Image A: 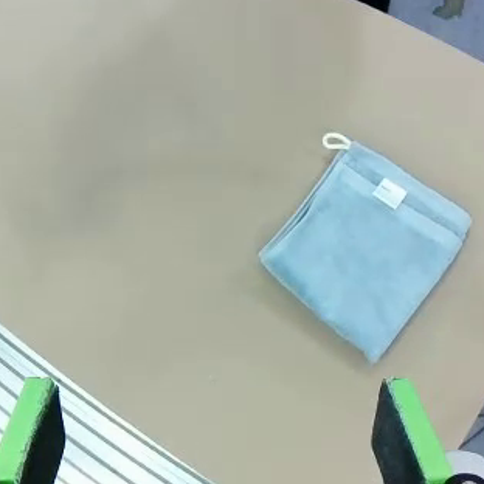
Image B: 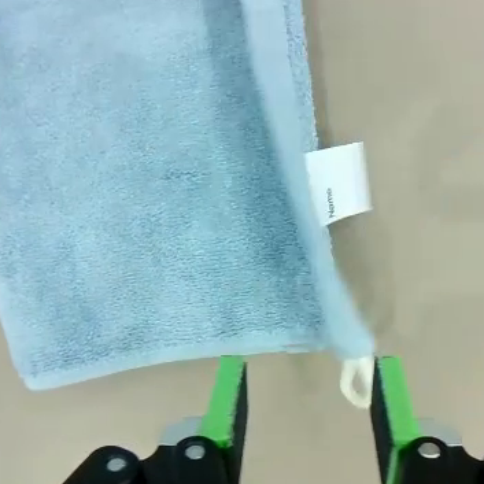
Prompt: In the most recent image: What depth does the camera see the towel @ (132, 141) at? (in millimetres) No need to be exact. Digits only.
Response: 203

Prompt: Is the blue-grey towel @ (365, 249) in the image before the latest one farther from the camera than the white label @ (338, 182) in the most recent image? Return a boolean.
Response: true

